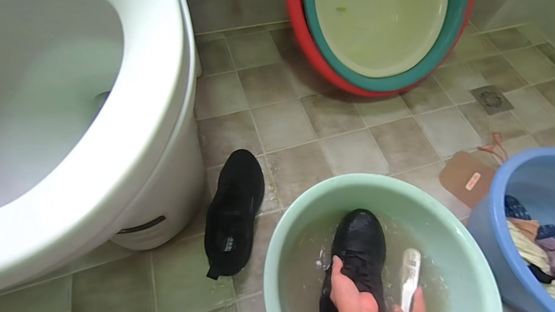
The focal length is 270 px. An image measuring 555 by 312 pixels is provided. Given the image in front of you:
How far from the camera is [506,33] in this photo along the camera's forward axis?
103.4 cm

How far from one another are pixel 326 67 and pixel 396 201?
361 millimetres

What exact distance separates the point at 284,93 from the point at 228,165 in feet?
0.970

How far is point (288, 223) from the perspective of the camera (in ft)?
1.607

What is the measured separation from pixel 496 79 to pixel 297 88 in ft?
2.179

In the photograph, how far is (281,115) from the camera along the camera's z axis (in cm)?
76.6

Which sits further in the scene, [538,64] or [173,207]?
[538,64]

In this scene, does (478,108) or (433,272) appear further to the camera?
(478,108)

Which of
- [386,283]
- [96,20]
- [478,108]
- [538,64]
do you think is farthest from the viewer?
[538,64]

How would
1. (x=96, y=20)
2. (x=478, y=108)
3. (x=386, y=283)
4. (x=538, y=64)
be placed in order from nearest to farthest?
(x=386, y=283)
(x=96, y=20)
(x=478, y=108)
(x=538, y=64)

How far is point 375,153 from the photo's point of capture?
72.7 centimetres

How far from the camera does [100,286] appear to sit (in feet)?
1.744

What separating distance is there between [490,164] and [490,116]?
17.0 cm

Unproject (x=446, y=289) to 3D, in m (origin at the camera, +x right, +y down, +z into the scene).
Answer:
(0.325, 0.256, 0.517)

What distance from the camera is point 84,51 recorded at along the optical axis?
1.849 ft

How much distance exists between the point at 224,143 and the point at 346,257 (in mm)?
407

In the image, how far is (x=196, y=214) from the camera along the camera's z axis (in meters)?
0.622

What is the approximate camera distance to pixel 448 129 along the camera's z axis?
0.778 m

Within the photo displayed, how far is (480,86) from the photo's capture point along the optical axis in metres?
0.892

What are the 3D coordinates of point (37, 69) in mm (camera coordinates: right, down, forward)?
(-429, -154, 481)

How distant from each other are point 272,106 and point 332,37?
0.980 feet

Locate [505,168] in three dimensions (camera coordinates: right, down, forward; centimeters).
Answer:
(46.1, 2.5, 54.4)
